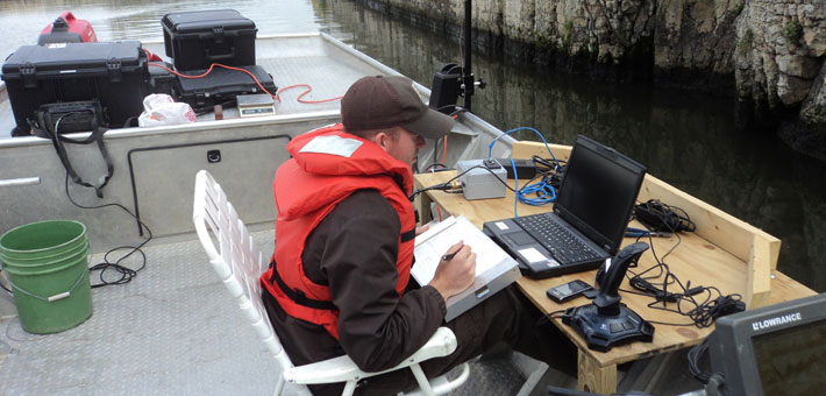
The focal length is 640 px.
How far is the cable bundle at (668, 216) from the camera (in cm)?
238.9
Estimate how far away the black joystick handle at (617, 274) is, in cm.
172.4
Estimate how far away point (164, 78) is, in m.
4.867
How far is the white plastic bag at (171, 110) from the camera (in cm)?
393.8
